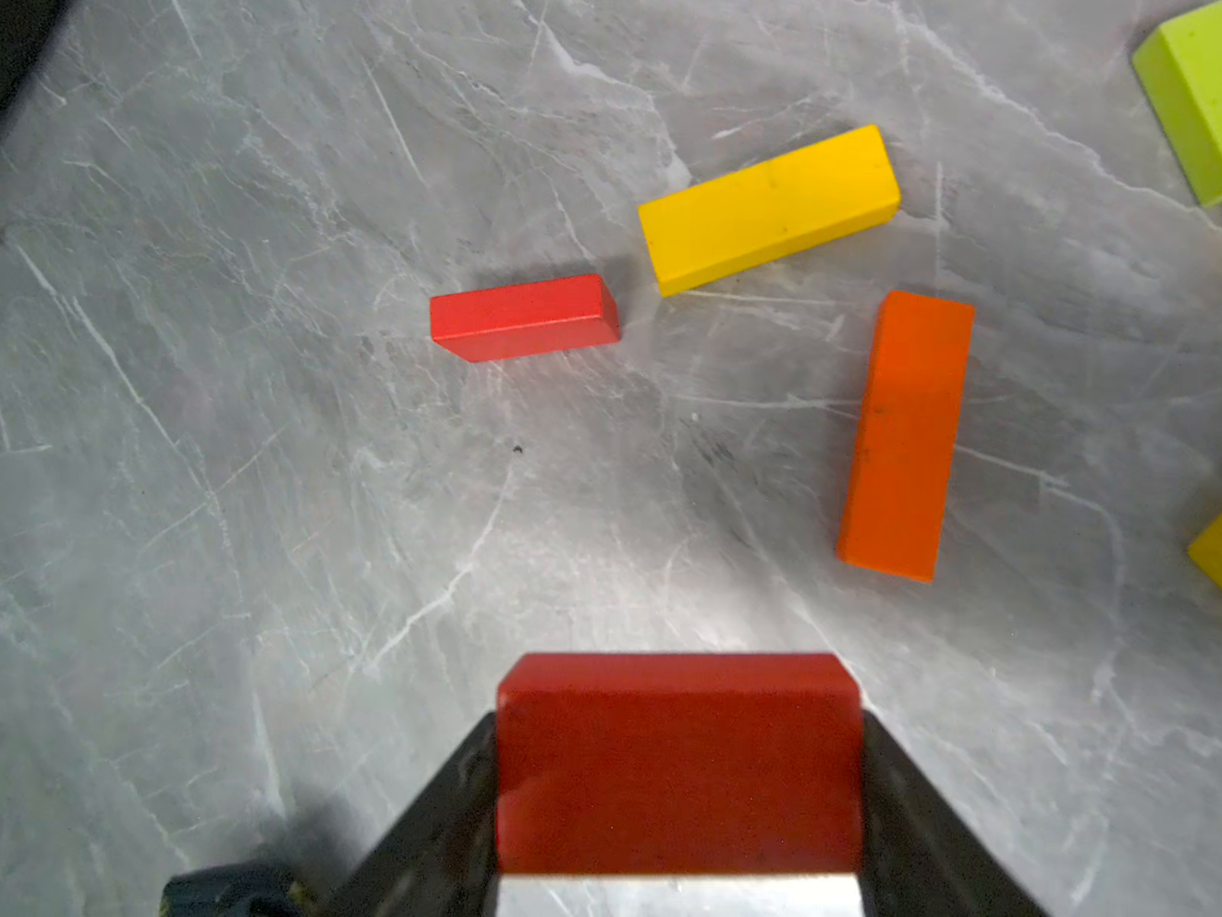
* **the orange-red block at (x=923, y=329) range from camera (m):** 0.18
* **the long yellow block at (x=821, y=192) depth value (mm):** 183
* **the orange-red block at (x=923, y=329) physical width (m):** 0.03
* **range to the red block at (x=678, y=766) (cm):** 8
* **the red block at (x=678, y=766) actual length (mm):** 58
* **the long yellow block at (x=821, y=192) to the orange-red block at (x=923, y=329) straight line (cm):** 6
